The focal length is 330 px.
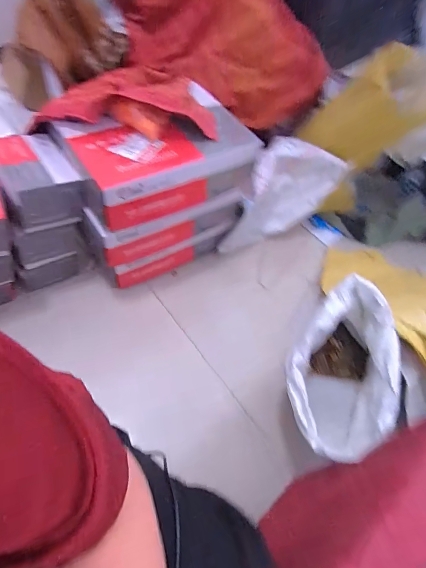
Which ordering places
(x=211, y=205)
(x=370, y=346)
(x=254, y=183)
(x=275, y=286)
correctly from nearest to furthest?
(x=370, y=346) → (x=211, y=205) → (x=254, y=183) → (x=275, y=286)

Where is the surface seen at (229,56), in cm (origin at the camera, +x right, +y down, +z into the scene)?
(4.2, -59.0, 87.4)

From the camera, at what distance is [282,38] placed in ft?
2.962

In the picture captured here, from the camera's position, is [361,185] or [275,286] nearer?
[275,286]

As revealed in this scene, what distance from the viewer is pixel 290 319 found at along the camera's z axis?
0.975 m

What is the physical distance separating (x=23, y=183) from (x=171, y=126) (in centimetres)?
31.2

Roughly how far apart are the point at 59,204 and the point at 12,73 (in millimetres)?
1069

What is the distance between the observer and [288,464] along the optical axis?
821mm

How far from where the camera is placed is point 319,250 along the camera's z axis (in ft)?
3.571

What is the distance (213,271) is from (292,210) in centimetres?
31.1

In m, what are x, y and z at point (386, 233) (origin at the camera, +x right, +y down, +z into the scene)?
(0.603, -0.173, 1.159)

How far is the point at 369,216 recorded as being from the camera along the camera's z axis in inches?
45.63

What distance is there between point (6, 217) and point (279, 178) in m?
0.708

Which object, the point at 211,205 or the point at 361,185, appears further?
the point at 361,185

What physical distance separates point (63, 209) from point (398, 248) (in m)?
1.077

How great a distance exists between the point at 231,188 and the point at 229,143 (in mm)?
110

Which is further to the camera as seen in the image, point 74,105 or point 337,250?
point 337,250

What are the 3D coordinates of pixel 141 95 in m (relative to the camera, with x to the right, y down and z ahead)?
(-0.141, -0.373, 0.664)

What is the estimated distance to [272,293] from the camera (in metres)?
1.003

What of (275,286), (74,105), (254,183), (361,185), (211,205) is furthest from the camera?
(361,185)

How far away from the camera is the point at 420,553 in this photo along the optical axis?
292 millimetres

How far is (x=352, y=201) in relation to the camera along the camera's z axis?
1.170 meters

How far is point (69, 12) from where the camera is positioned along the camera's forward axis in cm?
79.3
